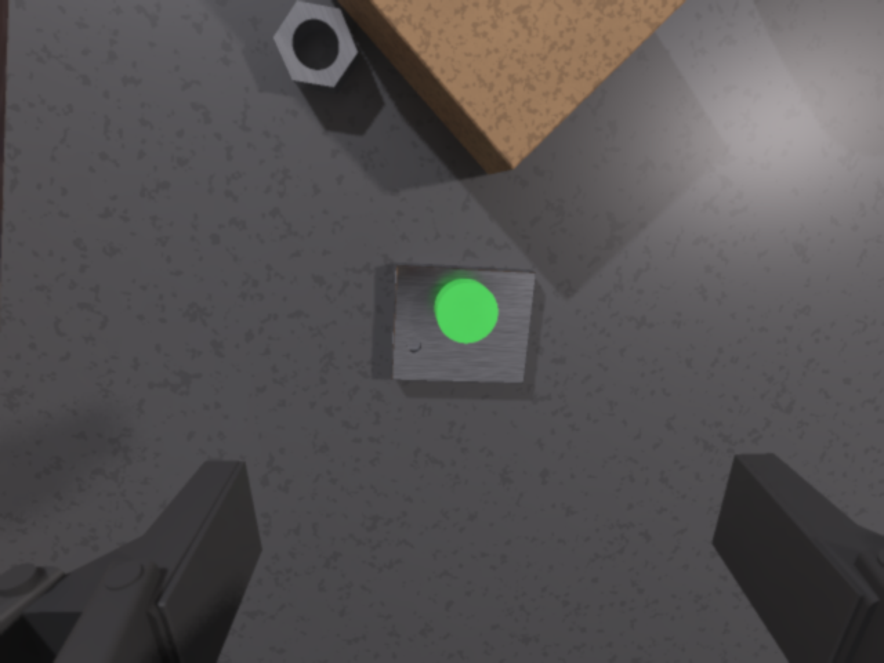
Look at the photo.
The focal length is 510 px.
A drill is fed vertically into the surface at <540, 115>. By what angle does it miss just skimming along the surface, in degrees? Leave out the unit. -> 90
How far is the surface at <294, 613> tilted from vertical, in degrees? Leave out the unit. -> 90
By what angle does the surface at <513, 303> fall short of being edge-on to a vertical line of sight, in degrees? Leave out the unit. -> 90
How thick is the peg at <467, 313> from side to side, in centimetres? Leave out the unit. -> 3
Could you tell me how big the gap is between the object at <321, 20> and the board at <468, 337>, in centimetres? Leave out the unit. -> 9
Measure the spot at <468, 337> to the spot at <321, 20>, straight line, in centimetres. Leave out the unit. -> 16
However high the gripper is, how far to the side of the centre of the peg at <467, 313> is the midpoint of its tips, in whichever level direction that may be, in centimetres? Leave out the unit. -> 2
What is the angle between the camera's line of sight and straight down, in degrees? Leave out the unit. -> 16
